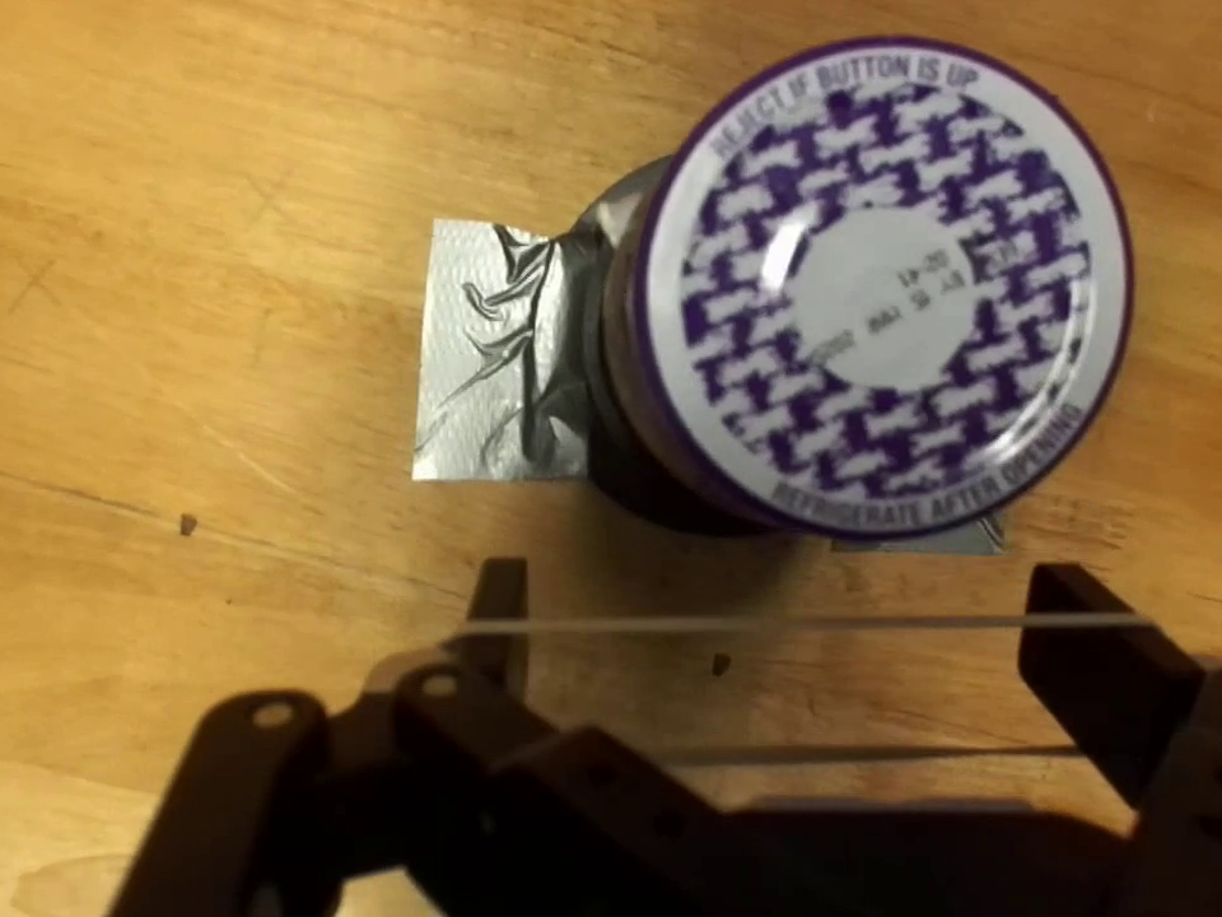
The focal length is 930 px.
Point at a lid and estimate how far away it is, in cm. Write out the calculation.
Pixel: (880, 316)
Opposite edges: (662, 401), (1107, 173)
Span in the image = sqrt((1107 - 662)^2 + (401 - 173)^2) = 500 px
Actual span ≈ 6.2 cm
Depth = focal length * actual span / span in the image = 930 * 6.2 / 500 = 11.5 cm
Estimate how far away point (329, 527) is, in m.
0.252
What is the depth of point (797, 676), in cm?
26.0
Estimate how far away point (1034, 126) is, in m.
0.116
